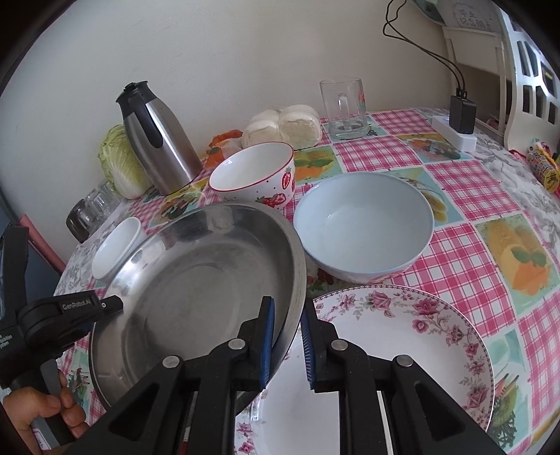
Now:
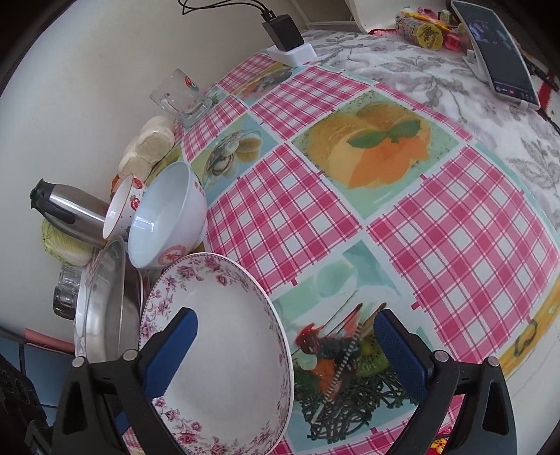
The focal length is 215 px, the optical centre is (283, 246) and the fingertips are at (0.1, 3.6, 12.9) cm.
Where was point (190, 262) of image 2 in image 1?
[398, 294]
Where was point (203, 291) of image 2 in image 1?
[385, 329]
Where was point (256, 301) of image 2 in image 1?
[459, 357]
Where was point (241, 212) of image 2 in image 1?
[433, 265]
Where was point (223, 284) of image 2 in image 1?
[419, 330]
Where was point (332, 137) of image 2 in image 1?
[502, 240]
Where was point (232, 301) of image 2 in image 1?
[422, 348]
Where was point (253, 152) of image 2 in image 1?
[439, 213]
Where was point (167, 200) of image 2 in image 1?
[354, 203]
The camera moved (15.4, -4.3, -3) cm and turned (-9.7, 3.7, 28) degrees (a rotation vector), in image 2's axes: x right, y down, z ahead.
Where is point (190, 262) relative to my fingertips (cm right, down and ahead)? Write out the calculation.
In image 1: (398, 294)
Lens distortion: too large to triangulate
Estimated depth ≈ 17.2 cm
Right of the camera ≈ -8.0 cm
Down from the camera ≈ 1.3 cm
Offset = (right, down, depth) − fingertips = (-8.0, 1.3, 17.2) − (0.1, 3.6, 12.9) = (-8.1, -2.3, 4.3) cm
Between the fingers? no
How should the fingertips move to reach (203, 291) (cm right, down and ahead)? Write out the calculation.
In image 1: (385, 329)
Lens distortion: too large to triangulate
Estimated depth ≈ 18.0 cm
Right of the camera ≈ -7.1 cm
Down from the camera ≈ 4.0 cm
Offset = (right, down, depth) − fingertips = (-7.1, 4.0, 18.0) − (0.1, 3.6, 12.9) = (-7.2, 0.4, 5.1) cm
Between the fingers? no
